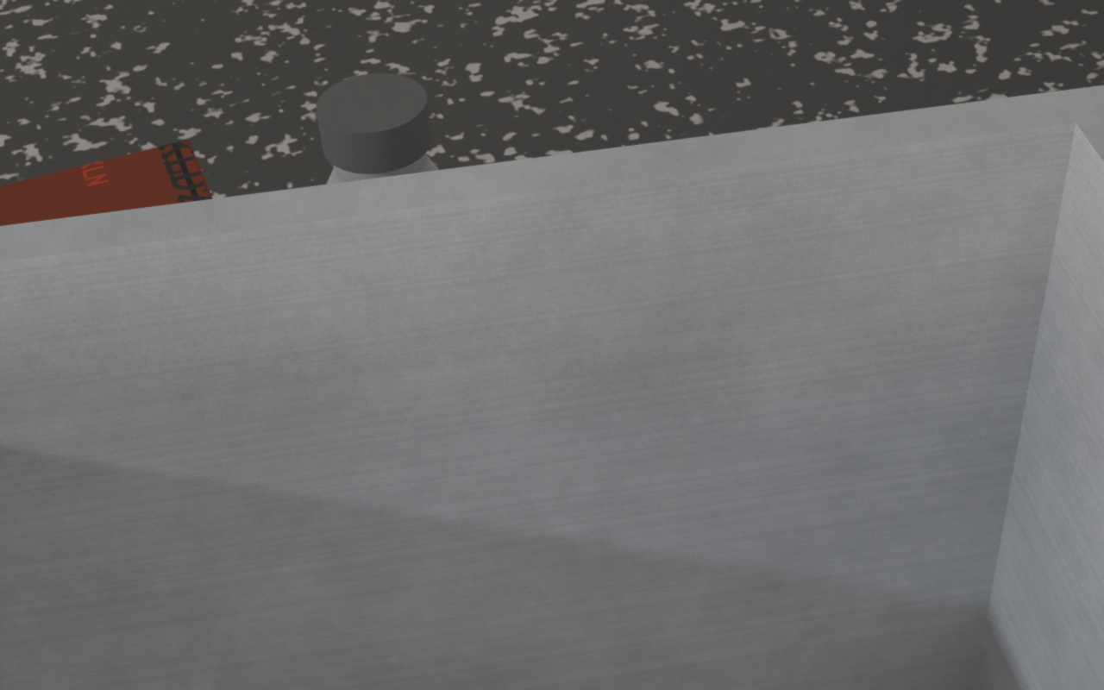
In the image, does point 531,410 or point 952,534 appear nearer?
point 531,410

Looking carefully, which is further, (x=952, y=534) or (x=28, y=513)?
(x=952, y=534)

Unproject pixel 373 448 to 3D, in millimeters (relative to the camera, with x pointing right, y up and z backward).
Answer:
(-44, -26, -405)

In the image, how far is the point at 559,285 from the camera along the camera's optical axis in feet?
1.25

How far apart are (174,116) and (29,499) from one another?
0.44 m

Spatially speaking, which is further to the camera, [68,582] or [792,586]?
[792,586]

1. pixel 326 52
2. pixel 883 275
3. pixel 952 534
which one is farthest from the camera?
pixel 326 52

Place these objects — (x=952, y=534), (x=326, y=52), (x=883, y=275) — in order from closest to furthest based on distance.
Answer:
1. (x=883, y=275)
2. (x=952, y=534)
3. (x=326, y=52)

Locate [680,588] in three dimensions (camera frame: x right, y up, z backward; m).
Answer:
(0.036, -0.068, -0.455)

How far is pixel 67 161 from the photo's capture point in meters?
0.78

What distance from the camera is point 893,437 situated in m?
0.43

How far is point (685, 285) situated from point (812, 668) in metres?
0.16

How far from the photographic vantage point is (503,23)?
2.826ft

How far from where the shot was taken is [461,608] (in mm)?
448

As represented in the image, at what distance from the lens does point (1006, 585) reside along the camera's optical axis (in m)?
0.46

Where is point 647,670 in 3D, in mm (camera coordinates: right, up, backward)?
(28, -95, -477)

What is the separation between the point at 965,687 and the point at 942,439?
0.366 feet

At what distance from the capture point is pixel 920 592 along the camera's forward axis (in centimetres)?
47.1

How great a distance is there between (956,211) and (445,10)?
1.760 ft

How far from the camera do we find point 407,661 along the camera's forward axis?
18.06 inches

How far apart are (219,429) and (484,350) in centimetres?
6.7

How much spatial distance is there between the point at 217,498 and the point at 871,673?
20.8cm

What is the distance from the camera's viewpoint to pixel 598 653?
1.536 feet
